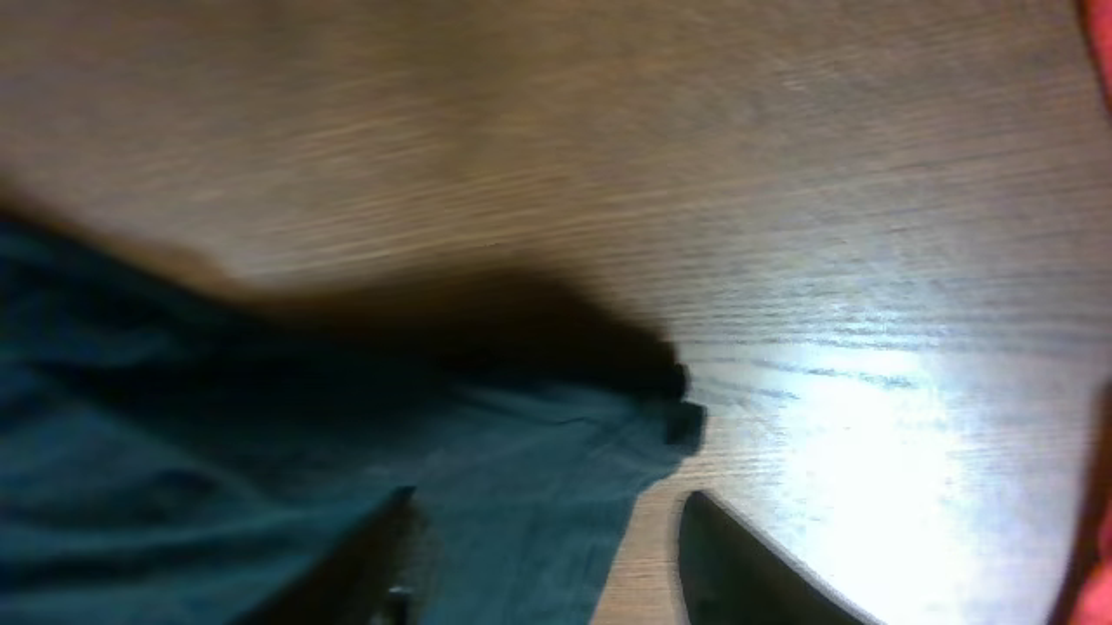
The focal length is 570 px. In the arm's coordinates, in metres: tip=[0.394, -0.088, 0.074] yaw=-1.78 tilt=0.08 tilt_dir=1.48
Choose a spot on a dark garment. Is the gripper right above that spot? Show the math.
Dark garment: at (218, 440)
Where the gripper would land: (574, 307)
Offset right in the image ~ -0.127 m
Offset up in the image ~ -0.057 m
Image right, in the arm's axes = (cos(yaw), sin(yaw)) = (cos(-1.78), sin(-1.78)) = (-0.208, -0.978)
Image up, in the arm's axes = (-sin(yaw), cos(yaw)) = (0.978, -0.208)
Move = offset right * image right + offset up * image up = -0.127 * (-0.208, -0.978) + (-0.057) * (0.978, -0.208) = (-0.029, 0.136) m
New position = tip + move = (0.394, -0.088) + (-0.029, 0.136) = (0.365, 0.048) m
Distance to move = sqrt((-0.029)**2 + 0.136**2) = 0.139 m
Lined up (within 0.02 m)? 0.139 >= 0.02, so no
